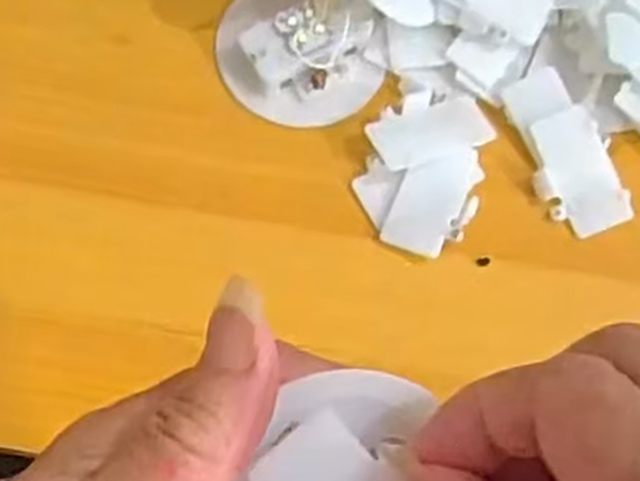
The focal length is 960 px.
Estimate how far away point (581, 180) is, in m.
0.360
